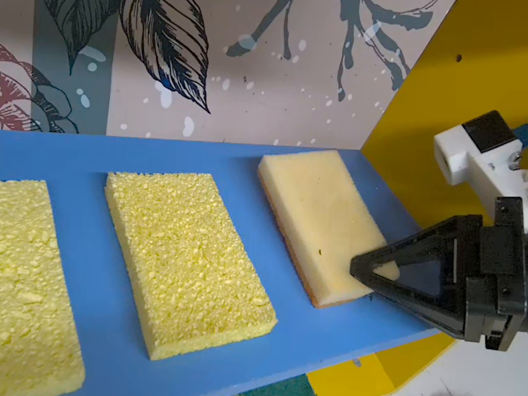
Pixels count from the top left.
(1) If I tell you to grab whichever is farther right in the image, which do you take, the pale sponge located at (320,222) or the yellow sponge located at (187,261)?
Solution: The pale sponge
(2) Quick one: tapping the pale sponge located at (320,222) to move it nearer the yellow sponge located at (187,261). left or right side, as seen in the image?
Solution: Right
